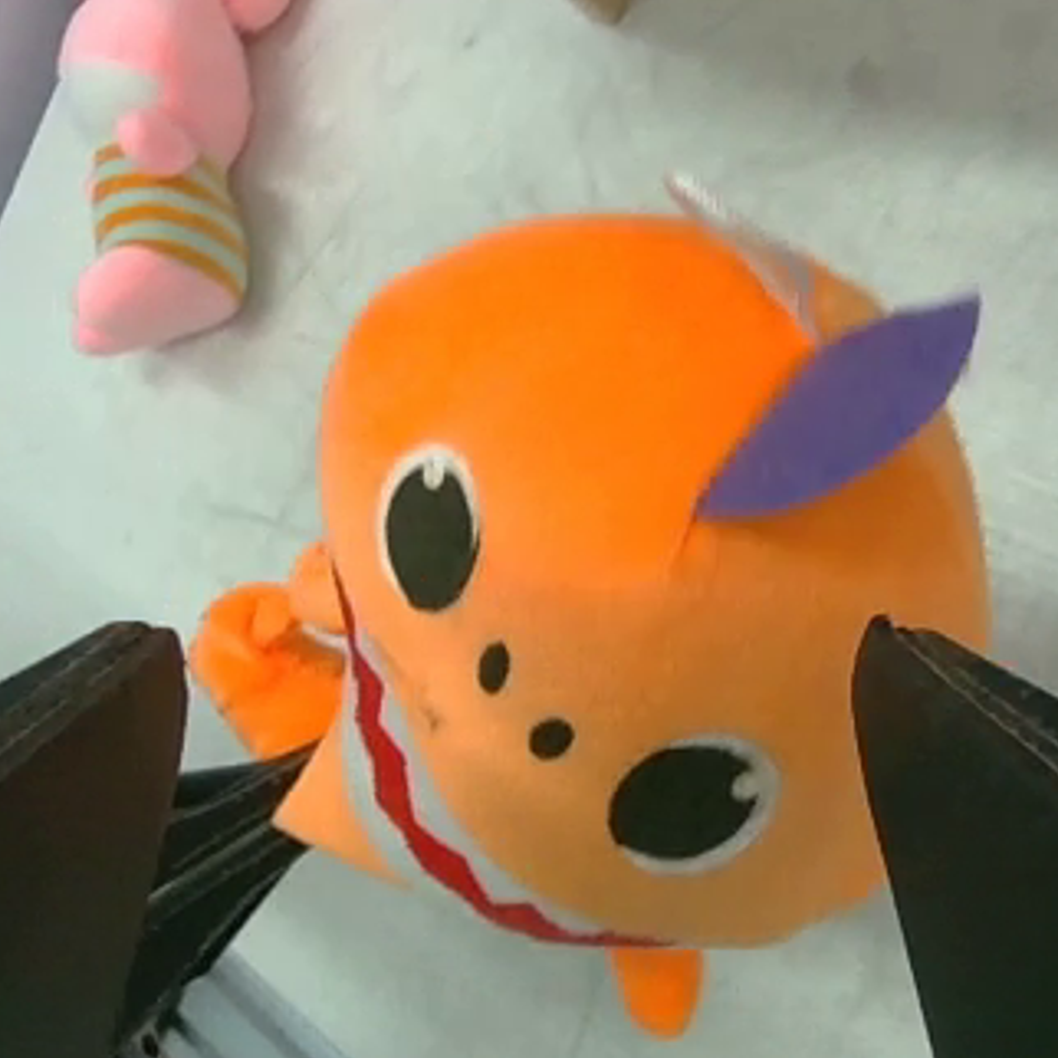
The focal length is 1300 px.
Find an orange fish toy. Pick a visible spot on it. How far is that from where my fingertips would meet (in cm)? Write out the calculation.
Where the fingertips would meet: at (493, 635), depth ≈ 14.9 cm
Orange fish toy: at (639, 458), depth ≈ 16.4 cm
Forward = object depth - fingertip depth = 16.4 - 14.9 = 1.5 cm
Right of the fingertips ≈ 1.8 cm
Down from the fingertips ≈ -2.0 cm
Straight-line distance = √(forward² + right² + down²) = √(1.5² + 1.8² + (-2.0)²) = 3.1 cm
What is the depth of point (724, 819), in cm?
17.2
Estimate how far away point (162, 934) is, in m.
0.261
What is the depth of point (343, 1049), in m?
0.533
